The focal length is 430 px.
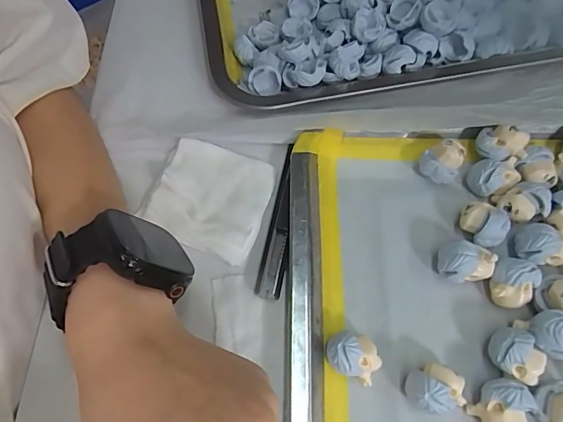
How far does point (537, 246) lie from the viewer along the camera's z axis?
254 millimetres

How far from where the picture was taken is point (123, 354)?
0.17 meters

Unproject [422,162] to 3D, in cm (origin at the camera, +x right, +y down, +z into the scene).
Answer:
(9.0, -3.1, 28.8)

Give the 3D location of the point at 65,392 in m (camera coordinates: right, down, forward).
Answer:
(-0.120, 0.101, 0.233)

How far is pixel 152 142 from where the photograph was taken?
301 mm

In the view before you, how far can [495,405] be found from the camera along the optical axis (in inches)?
8.74

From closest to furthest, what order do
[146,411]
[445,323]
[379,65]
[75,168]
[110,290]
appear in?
[146,411]
[110,290]
[75,168]
[445,323]
[379,65]

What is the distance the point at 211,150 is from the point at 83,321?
0.503 feet

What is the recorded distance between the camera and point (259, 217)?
27.9cm

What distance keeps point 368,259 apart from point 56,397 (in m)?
0.20

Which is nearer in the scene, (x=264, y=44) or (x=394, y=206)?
(x=394, y=206)

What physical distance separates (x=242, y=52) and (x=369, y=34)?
0.09 metres

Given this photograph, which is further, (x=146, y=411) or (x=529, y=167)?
(x=529, y=167)

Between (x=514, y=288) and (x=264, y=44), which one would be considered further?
(x=264, y=44)

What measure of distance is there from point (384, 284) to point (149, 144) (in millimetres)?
183

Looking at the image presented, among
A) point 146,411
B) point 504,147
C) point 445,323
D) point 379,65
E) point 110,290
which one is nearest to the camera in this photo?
point 146,411

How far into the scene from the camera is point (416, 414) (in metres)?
0.24

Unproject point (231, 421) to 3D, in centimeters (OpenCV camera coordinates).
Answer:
(-1.9, 7.7, 15.8)

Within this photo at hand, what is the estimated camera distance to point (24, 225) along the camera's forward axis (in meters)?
0.20

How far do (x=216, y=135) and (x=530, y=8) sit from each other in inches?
9.97

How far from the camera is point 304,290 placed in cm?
24.9

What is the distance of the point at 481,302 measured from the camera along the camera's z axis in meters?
0.26

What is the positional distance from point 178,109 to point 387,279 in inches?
7.30
